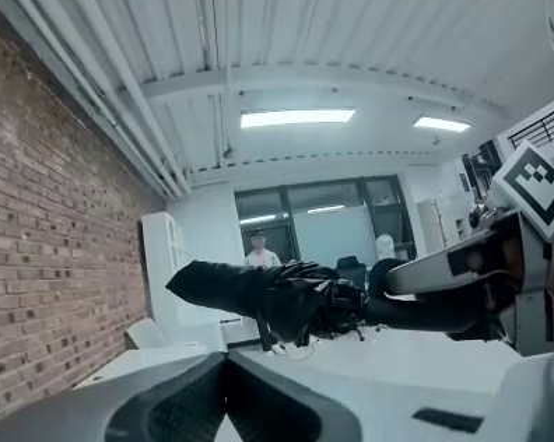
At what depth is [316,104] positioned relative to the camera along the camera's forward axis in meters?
2.401

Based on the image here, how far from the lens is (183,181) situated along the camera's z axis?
2.586 m

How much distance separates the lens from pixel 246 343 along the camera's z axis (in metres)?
2.871

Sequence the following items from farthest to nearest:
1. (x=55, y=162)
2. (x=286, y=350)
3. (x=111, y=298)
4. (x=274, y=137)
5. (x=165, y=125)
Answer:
(x=274, y=137) → (x=286, y=350) → (x=165, y=125) → (x=111, y=298) → (x=55, y=162)

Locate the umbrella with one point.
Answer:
[260,291]

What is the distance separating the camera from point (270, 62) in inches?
66.64

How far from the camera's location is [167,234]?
1.824 meters

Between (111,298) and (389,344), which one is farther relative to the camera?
(389,344)

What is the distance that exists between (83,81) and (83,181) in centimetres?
64.0

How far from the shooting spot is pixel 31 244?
510 millimetres

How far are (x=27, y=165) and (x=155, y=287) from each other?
147.2 centimetres

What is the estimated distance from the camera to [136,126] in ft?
4.642

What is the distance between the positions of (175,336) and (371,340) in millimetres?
2380

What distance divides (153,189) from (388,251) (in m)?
3.654

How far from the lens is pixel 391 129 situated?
3.246 m

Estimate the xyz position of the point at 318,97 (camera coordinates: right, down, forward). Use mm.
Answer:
(503, -1366, 2279)

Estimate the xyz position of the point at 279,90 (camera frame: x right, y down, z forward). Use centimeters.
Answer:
(7.4, -133.0, 205.3)

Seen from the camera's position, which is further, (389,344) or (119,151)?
(389,344)
